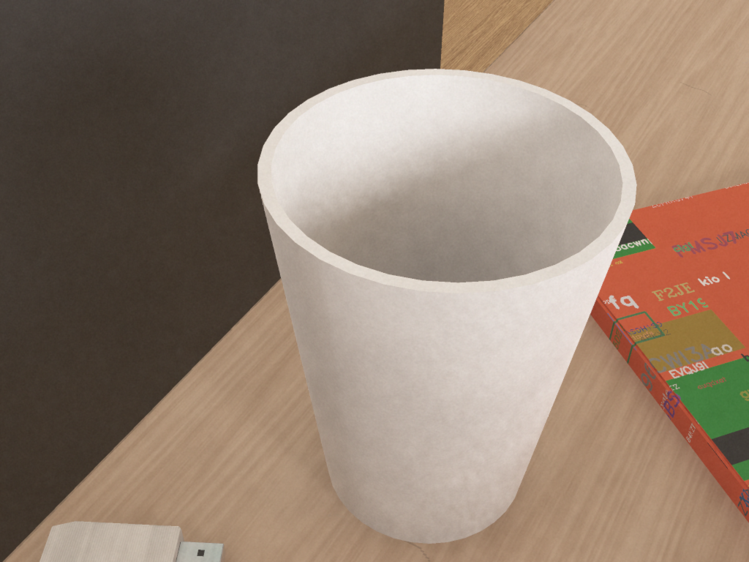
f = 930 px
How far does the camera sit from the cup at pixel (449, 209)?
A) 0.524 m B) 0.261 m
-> B
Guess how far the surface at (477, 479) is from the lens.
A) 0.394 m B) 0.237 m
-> B
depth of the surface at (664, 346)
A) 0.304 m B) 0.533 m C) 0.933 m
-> A
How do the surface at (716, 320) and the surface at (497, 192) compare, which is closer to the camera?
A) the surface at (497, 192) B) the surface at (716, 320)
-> A
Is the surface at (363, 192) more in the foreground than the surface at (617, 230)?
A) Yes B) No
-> B
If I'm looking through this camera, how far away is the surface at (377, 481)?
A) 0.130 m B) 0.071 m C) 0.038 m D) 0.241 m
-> D
